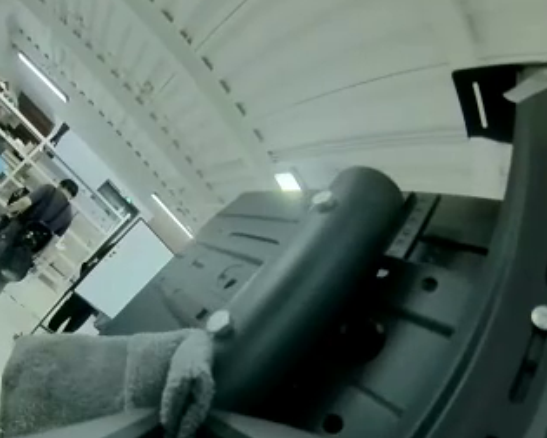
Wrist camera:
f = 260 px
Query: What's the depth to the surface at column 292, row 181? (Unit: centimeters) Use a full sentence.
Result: The estimated depth of the surface at column 292, row 181 from the camera is 189.0 cm.
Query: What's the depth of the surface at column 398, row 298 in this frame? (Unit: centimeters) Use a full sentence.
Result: The distance from the camera to the surface at column 398, row 298 is 14.6 cm.
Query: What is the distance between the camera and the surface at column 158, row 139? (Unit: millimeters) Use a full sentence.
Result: The surface at column 158, row 139 lies at roughly 3367 mm from the camera.
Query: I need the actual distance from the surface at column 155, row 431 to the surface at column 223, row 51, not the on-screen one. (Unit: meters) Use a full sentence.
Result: The surface at column 155, row 431 and the surface at column 223, row 51 sit about 2.302 m from each other.
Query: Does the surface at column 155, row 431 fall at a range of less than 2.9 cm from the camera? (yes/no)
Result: No
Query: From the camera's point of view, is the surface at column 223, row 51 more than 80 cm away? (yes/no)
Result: Yes
